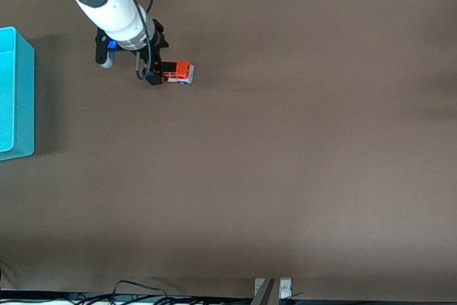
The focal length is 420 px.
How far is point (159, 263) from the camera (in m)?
0.97
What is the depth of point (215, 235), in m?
1.00
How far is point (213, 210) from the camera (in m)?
1.01
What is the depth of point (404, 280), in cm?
96.6
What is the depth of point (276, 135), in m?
1.07
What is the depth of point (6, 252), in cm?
98.4
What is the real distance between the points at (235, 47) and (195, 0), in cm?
18.4
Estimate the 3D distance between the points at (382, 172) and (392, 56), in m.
0.32
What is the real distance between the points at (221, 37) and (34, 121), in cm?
52.5
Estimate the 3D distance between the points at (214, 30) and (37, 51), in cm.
48.4
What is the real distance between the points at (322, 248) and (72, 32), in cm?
87.1
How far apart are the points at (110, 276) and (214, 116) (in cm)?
43.7
